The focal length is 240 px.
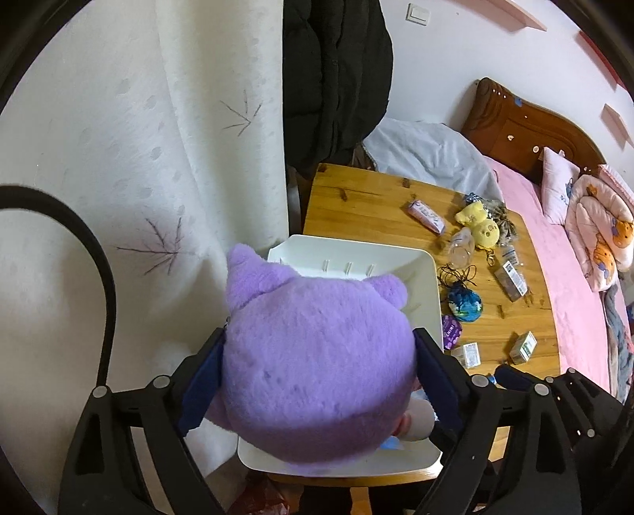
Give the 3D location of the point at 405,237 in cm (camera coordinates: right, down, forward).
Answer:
(16.5, -5.9, 46.4)

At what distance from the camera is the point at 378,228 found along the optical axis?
18.40 inches

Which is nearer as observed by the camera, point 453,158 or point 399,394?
point 399,394

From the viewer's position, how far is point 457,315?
361mm

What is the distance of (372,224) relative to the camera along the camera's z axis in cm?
47.0

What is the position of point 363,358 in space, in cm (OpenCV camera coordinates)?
(1.5, 3.4, 8.5)

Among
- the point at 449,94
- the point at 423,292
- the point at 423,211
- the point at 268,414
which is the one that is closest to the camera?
the point at 268,414

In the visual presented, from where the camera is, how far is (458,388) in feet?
0.22

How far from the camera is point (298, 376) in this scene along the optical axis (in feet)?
0.27

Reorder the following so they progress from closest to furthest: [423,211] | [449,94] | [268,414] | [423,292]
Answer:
[268,414] < [423,292] < [423,211] < [449,94]

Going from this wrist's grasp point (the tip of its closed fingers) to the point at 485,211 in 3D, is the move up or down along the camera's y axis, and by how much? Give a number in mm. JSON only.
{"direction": "up", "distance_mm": 161}

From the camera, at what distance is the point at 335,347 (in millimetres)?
84

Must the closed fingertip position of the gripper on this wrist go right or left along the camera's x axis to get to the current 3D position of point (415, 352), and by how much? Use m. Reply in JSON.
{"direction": "right", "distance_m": 0.039}

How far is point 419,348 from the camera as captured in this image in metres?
0.09

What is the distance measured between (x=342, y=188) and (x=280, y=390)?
481mm

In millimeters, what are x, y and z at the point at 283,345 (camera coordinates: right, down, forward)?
(-15, 28, 85)

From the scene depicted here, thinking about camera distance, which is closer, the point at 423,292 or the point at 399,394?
the point at 399,394

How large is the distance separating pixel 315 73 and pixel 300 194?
0.25m

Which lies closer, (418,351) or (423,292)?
(418,351)

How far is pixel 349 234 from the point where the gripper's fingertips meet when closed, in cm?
33.5

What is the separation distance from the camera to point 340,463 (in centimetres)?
8.2

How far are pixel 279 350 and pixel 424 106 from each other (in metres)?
1.07

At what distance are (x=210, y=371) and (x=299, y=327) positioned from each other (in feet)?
0.14

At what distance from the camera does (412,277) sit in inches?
13.46

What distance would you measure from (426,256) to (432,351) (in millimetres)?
261

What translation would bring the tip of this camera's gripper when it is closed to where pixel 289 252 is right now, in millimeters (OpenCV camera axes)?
(-46, -55, 204)

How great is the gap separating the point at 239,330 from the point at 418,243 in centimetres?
43.9
